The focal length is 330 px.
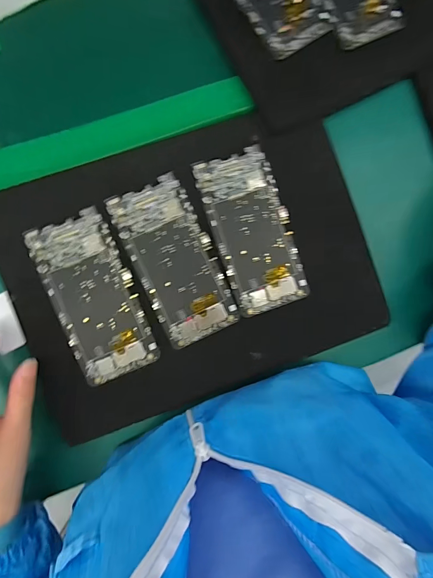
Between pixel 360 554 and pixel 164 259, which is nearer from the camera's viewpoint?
pixel 360 554

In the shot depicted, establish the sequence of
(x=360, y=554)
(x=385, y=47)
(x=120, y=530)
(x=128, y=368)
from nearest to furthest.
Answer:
(x=360, y=554) → (x=120, y=530) → (x=128, y=368) → (x=385, y=47)

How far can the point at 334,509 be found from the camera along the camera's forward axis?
168mm

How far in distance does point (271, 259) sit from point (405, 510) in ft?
0.709

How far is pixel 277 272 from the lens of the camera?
1.077ft

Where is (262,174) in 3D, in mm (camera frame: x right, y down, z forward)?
(45, -113, 327)

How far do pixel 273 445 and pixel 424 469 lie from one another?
93 millimetres

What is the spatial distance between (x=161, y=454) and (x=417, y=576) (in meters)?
0.174

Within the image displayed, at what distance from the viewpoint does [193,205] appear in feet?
1.050

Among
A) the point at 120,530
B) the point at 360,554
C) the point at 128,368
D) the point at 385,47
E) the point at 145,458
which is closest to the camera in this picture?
the point at 360,554

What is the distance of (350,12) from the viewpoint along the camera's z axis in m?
0.339

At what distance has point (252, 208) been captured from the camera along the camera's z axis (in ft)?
1.071

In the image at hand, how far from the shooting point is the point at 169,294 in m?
0.319

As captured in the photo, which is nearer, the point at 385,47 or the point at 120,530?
the point at 120,530

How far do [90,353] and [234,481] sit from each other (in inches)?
6.79

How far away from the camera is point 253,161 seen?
1.068 ft

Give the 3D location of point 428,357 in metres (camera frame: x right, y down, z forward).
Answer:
(0.220, 0.071, 0.343)

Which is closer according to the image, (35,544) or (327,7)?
(35,544)

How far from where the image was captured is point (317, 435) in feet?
0.770

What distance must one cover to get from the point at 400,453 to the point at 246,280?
18.3 cm

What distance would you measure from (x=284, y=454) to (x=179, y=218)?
22.0 centimetres

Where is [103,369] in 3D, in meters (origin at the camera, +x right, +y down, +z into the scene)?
(-0.107, 0.076, 0.314)

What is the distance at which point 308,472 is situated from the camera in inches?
8.47
